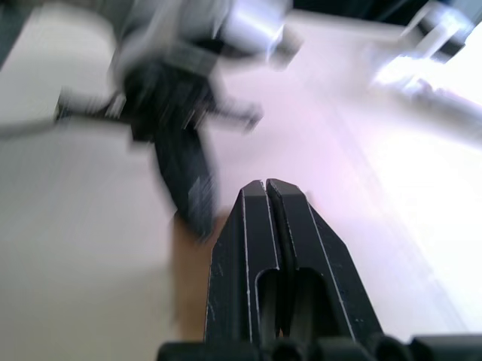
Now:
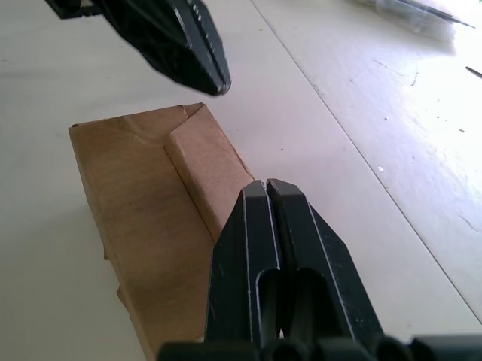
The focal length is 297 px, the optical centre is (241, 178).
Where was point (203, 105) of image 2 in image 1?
hidden
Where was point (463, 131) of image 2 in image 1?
out of view
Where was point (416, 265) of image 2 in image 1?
out of view
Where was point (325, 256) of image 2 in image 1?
on the gripper
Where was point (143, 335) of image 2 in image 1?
out of view
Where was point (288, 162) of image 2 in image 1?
hidden
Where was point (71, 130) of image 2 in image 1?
[174, 242]
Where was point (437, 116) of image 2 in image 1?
out of view
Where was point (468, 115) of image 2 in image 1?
out of view
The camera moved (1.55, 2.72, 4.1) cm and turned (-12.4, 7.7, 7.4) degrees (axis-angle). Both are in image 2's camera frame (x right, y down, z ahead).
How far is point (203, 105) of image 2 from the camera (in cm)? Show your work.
Match in image 1: hidden, so can't triangulate
Depth ~ 15.0 cm
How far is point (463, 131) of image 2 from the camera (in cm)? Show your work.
Match in image 1: out of view, so can't triangulate
Depth ~ 29.5 cm
